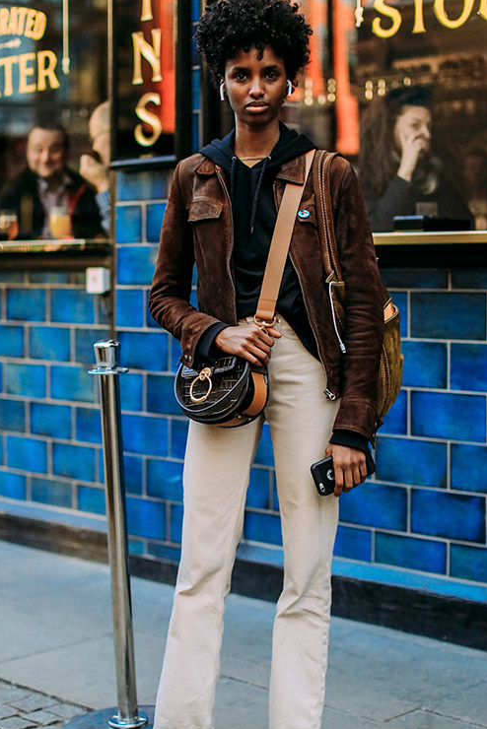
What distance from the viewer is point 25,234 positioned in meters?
7.23

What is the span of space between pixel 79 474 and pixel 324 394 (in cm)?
349

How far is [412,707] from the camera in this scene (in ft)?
14.3

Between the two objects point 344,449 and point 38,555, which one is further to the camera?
point 38,555

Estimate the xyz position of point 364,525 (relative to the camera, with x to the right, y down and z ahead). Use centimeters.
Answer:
(53, 71, 545)

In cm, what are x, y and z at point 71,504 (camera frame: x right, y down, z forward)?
(-95, 77, 679)

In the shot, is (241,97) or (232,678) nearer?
(241,97)

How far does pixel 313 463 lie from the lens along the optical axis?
346 centimetres

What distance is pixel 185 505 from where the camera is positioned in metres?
3.58

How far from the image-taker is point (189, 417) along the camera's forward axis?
3419 mm

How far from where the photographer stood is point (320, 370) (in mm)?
3493

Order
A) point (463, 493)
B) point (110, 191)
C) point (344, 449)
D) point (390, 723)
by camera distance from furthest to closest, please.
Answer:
point (110, 191) → point (463, 493) → point (390, 723) → point (344, 449)

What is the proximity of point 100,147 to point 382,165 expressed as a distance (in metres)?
1.86

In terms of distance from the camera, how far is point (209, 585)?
352cm

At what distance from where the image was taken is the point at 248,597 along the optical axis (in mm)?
5784

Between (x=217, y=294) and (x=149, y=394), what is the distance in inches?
109

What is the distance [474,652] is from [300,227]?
2.27 m

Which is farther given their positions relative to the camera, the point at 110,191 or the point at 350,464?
the point at 110,191

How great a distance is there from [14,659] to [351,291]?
7.67 feet

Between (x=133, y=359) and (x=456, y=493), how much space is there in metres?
1.92

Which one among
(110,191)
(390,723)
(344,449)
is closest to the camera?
(344,449)

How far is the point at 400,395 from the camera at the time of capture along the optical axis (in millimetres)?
5290

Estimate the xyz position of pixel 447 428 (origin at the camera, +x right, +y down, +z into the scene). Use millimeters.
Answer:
(847, 265, 5160)
